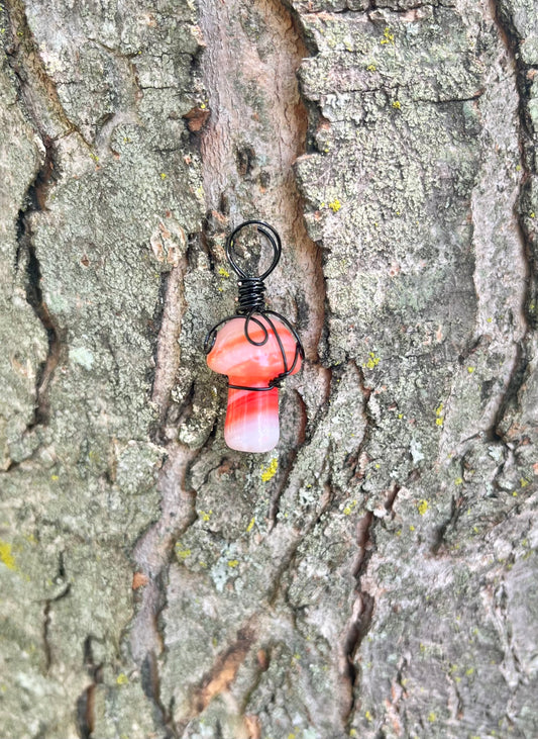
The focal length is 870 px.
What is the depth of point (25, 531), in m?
0.160
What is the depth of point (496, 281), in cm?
15.8
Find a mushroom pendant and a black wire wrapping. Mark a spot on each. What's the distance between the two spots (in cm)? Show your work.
Mushroom pendant: pixel (253, 356), depth: about 14.4 cm
Black wire wrapping: pixel (256, 305), depth: about 14.7 cm
Gap in the image plane: about 0.9 cm
Depth gap = 14.7 - 14.4 = 0.3 cm
Distance = sqrt(gap in the image plane^2 + depth gap^2) = sqrt(0.9^2 + 0.3^2) = 0.9 cm
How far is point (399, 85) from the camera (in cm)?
14.6
